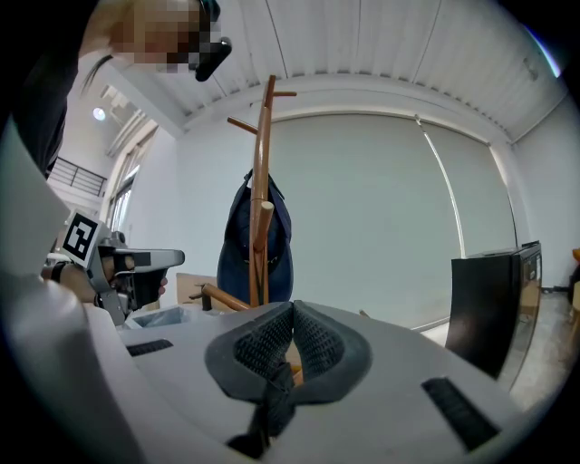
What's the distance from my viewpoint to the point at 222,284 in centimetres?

22.2

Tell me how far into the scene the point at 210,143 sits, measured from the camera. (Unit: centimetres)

119.3

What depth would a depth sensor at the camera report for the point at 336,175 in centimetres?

107.0

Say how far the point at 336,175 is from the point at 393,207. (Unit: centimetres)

53.5

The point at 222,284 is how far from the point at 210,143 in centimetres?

162.5

